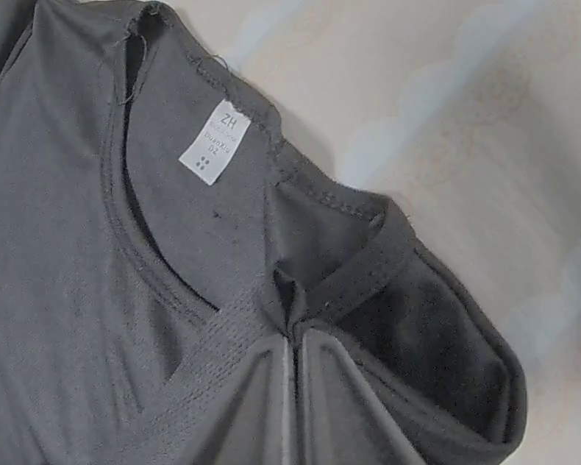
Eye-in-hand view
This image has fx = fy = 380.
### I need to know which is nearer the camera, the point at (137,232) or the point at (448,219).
the point at (448,219)

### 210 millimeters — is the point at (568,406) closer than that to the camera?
yes

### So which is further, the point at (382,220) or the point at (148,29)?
the point at (148,29)

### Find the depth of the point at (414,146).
121 millimeters

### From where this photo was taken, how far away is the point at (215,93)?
151 millimeters

